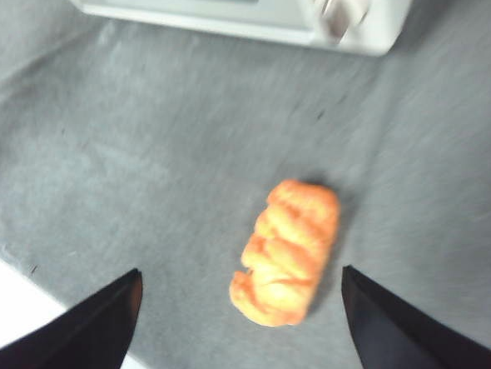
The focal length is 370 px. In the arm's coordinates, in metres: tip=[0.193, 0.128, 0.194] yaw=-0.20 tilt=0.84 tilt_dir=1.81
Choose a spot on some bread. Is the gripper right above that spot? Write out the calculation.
Bread: pixel (286, 251)
Where the gripper would land: (345, 312)
Offset right in the image ≈ -0.030 m
Offset up in the image ≈ 0.038 m
Image right, in the arm's axes = (cos(yaw), sin(yaw)) = (cos(-0.20), sin(-0.20)) = (0.980, -0.199)
Image up, in the arm's axes = (-sin(yaw), cos(yaw)) = (0.199, 0.980)
Move = offset right × image right + offset up × image up = -0.030 × (0.980, -0.199) + 0.038 × (0.199, 0.980) = (-0.022, 0.043) m
Target = tip + move = (0.193, 0.128) + (-0.022, 0.043) = (0.171, 0.171) m
Length of the move = √((-0.022)² + 0.043²) = 0.048 m
Lined up (within 0.02 m)? 0.048 ≥ 0.02, so no
